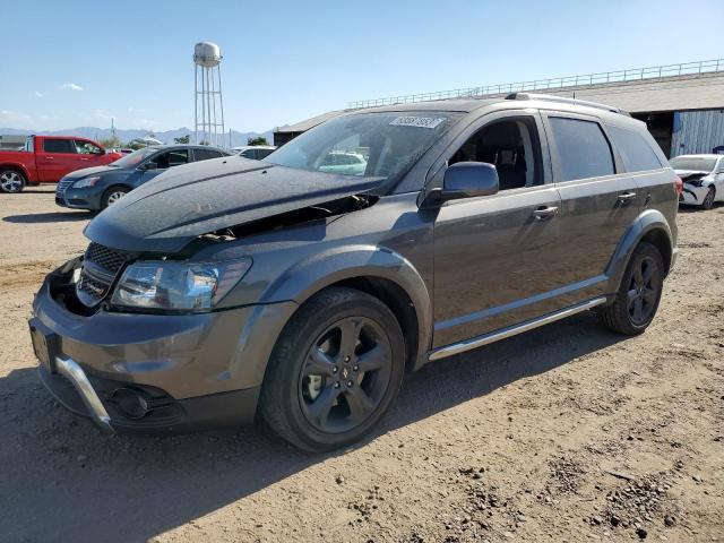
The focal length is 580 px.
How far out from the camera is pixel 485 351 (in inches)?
177

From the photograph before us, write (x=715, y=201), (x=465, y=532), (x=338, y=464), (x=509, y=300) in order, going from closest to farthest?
(x=465, y=532), (x=338, y=464), (x=509, y=300), (x=715, y=201)

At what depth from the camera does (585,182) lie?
4.14 metres

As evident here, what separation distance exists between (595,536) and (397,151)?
2218 mm

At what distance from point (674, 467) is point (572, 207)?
1.77 m

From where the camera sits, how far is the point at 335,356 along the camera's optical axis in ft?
9.63

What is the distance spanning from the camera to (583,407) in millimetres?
3564

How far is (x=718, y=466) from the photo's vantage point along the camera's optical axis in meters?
2.96

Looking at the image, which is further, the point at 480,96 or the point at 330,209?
the point at 480,96

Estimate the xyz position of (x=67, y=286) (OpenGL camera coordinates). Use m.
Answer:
(-1.60, -0.08, -3.14)

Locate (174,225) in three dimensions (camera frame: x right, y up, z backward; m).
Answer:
(-0.86, 0.21, -2.65)

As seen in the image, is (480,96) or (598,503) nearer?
(598,503)

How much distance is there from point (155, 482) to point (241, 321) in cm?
91

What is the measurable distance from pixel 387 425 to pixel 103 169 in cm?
1028

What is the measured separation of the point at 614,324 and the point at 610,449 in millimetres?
1899

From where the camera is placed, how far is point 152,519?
8.09ft

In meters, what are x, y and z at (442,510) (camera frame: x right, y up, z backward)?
(0.36, -1.05, -2.55)

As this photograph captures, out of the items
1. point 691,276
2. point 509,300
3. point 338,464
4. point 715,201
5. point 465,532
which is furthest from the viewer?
point 715,201

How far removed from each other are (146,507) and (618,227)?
3695 millimetres

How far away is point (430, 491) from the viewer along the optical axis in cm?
269

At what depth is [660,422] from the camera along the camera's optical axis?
3.40 m

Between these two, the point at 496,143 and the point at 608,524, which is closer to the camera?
the point at 608,524

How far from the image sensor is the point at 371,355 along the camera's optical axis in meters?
3.04
